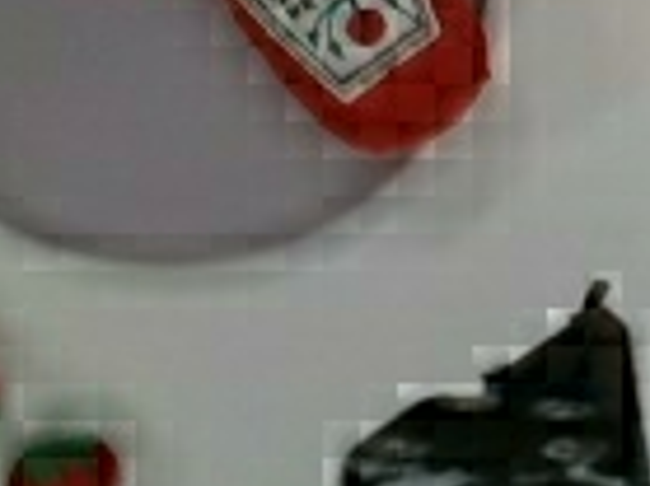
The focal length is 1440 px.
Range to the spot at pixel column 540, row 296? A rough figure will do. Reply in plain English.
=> It's roughly 0.54 m from the lens.
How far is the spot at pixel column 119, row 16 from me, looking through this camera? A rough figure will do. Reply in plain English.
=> Somewhere near 0.55 m.
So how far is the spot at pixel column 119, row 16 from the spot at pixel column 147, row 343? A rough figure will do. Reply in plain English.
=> approx 0.12 m
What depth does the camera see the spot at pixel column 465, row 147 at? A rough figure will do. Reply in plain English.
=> Its depth is about 0.54 m.
